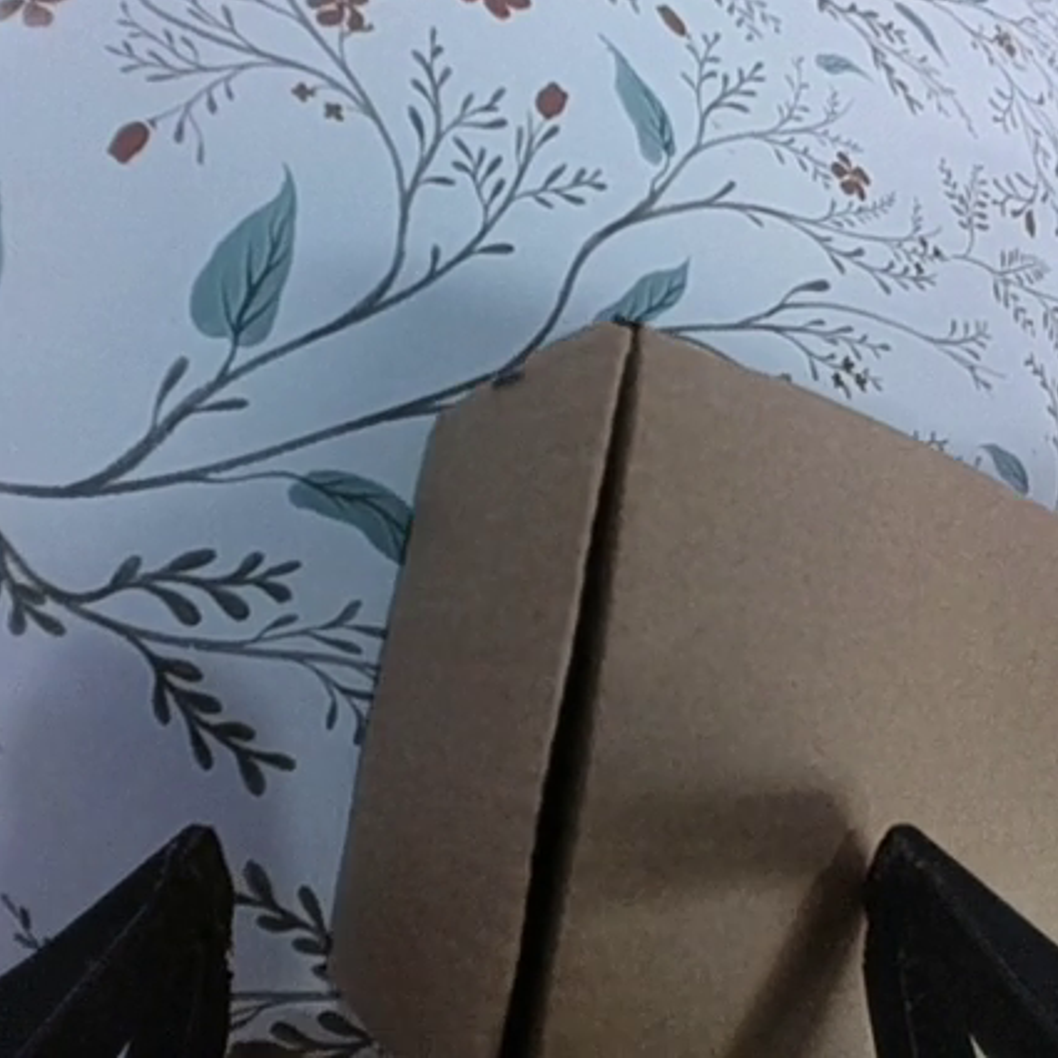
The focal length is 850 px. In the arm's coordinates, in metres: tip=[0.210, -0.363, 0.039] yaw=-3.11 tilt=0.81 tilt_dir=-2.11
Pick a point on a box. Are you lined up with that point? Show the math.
Box: pixel (718, 633)
Where the gripper would land if it went straight down: (549, 887)
Offset right in the image ~ 0.013 m
Offset up in the image ~ 0.032 m
Image right, in the arm's axes = (cos(yaw), sin(yaw)) = (cos(-3.11), sin(-3.11)) = (-1.000, -0.032)
Image up, in the arm's axes = (-sin(yaw), cos(yaw)) = (0.032, -1.000)
Move = offset right * image right + offset up * image up = 0.013 * (-1.000, -0.032) + 0.032 * (0.032, -1.000) = (-0.012, -0.032) m
Goal = tip + move = (0.210, -0.363) + (-0.012, -0.032) = (0.198, -0.395) m
Distance to move = sqrt((-0.012)**2 + (-0.032)**2) = 0.034 m
Lined up (within 0.02 m)? 0.034 >= 0.02, so no
